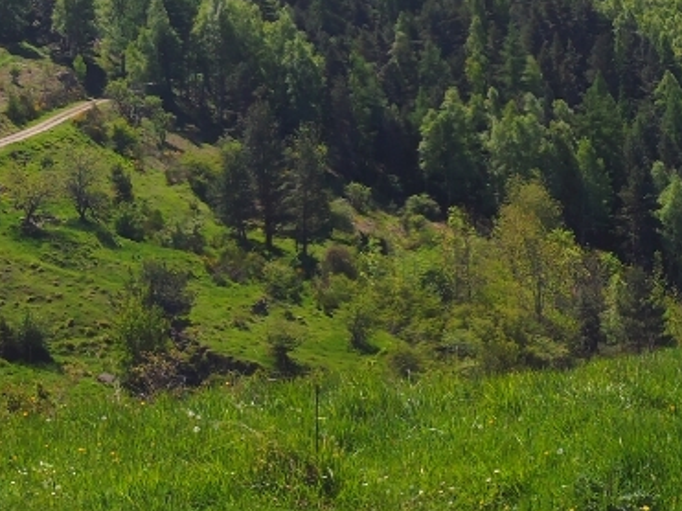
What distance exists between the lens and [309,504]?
34.8 feet

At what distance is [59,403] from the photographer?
48.0 feet

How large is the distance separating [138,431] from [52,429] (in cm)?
90

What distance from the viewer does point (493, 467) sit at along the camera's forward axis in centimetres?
1079

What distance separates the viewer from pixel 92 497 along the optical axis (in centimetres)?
1088

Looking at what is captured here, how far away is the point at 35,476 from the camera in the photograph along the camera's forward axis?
11698 millimetres

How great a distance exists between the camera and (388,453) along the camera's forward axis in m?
11.6

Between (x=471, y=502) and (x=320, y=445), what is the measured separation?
152 centimetres

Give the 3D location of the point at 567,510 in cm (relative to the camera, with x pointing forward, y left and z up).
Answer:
(1006, -167, -190)

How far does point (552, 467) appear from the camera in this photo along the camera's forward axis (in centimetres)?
1062

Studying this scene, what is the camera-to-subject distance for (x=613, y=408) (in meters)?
12.0

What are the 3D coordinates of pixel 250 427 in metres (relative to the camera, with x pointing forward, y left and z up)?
(12.00, 0.73, -1.47)

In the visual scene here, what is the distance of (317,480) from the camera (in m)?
10.8

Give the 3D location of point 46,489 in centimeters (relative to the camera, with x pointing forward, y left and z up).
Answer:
(1124, 222, -183)
